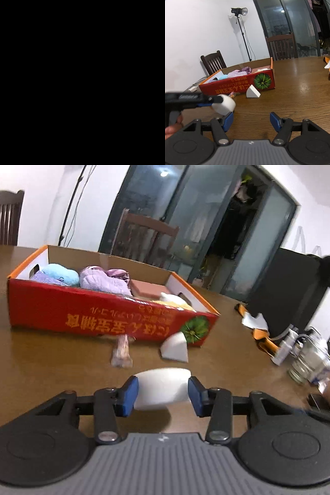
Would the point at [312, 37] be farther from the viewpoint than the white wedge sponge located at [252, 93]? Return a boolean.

True

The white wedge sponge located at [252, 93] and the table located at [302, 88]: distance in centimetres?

16.2 centimetres

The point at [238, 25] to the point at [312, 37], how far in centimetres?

174.3 centimetres

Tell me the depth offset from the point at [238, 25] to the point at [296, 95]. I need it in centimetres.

-152.3 centimetres

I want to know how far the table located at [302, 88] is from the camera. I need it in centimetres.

26.2 centimetres

